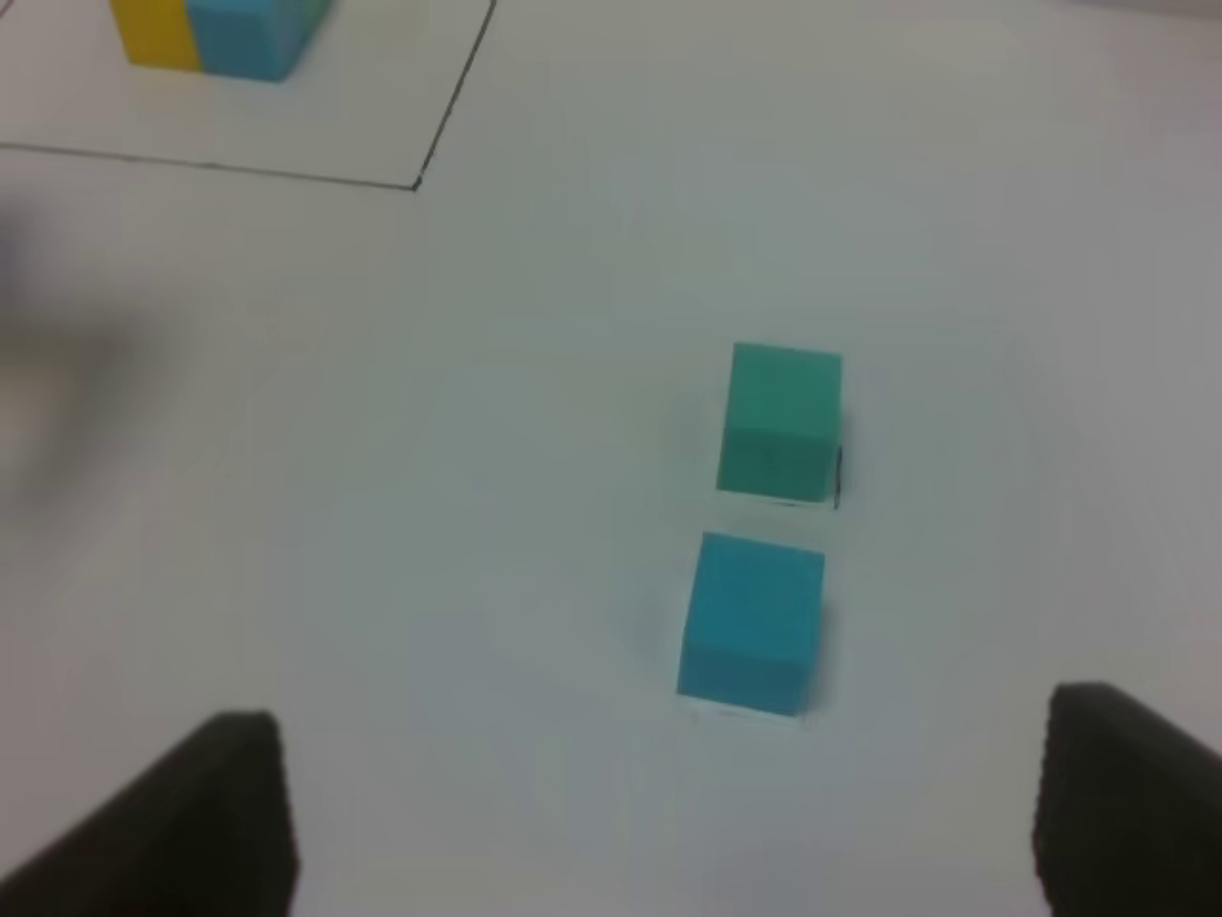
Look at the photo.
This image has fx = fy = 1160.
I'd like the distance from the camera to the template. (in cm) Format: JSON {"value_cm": 56.8}
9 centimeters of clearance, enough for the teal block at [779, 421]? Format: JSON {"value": true}
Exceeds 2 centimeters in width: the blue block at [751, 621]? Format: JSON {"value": true}
